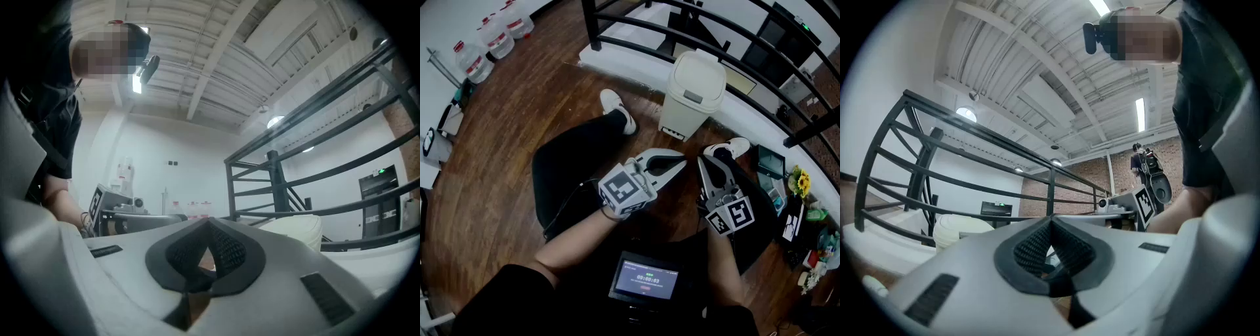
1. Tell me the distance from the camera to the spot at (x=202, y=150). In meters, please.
The spot at (x=202, y=150) sits about 2.96 m away.
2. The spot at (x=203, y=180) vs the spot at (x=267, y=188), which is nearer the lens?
Pretty sure it's the spot at (x=267, y=188).
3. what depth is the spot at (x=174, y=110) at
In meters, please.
Roughly 3.00 m from the viewpoint.
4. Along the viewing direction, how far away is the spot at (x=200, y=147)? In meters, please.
I'd say 2.98 m.
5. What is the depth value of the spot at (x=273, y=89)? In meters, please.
I'd estimate 2.30 m.
